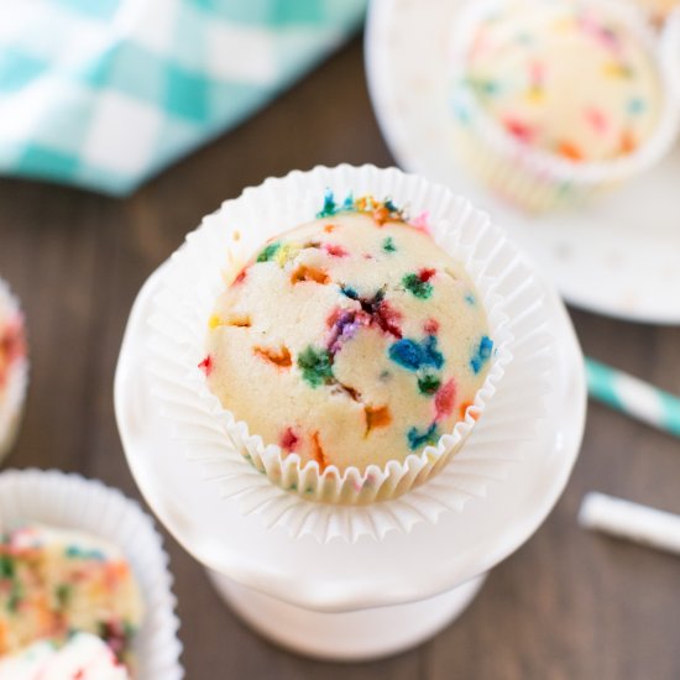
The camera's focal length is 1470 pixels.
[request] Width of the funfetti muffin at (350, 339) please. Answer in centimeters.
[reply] 6
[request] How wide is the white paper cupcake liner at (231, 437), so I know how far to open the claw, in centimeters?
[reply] 8
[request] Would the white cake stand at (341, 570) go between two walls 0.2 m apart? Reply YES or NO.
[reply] YES
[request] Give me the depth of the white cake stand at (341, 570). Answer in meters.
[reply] 0.30
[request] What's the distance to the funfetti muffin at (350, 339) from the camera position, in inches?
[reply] 12
